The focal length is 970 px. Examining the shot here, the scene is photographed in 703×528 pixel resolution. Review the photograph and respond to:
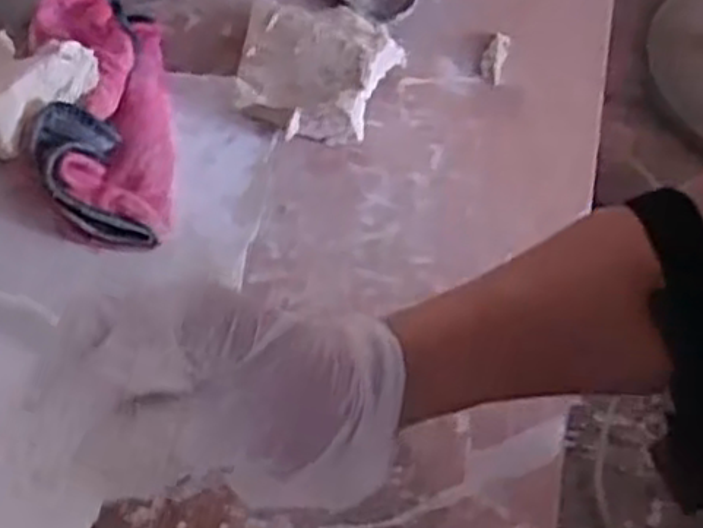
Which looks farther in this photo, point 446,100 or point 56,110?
point 446,100

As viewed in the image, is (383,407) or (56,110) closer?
(383,407)

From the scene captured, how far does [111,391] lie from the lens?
0.323 m

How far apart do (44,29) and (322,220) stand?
242 millimetres

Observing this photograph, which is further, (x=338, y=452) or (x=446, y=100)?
(x=446, y=100)

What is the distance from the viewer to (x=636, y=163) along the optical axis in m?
1.494

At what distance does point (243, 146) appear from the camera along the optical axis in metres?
0.635

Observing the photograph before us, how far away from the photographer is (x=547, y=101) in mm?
676

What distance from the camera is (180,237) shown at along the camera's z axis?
0.588 m

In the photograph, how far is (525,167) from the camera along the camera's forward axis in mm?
646

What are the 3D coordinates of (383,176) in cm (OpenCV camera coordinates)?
(2.0, -5.8, 63.3)

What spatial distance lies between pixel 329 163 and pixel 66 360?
328 mm

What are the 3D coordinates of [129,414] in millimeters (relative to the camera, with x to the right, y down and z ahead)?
(-76, 50, 330)

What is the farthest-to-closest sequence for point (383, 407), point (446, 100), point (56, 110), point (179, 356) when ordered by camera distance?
1. point (446, 100)
2. point (56, 110)
3. point (383, 407)
4. point (179, 356)

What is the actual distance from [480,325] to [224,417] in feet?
0.344

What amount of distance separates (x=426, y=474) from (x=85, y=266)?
232 mm

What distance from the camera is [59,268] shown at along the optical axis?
573 mm

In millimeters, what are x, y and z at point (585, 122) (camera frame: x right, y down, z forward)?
(158, -98, 666)

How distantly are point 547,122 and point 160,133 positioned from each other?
0.262m

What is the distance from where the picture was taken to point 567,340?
0.377m

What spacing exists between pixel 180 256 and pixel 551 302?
0.275 metres

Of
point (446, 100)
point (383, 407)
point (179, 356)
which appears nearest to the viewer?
point (179, 356)

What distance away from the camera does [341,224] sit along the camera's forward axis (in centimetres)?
61.2
